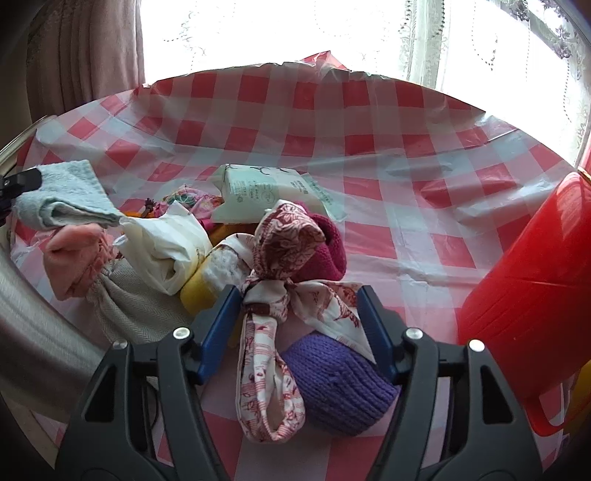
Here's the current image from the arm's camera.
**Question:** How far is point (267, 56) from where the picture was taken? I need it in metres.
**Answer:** 0.384 metres.

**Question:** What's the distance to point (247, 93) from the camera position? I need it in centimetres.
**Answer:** Roughly 36.5 centimetres.

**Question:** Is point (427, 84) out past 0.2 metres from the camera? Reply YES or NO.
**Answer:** YES

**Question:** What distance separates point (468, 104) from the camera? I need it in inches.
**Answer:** Roughly 11.7 inches.

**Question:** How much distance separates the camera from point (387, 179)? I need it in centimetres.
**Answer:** That's 32.4 centimetres.

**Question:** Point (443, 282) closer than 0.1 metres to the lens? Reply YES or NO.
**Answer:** NO

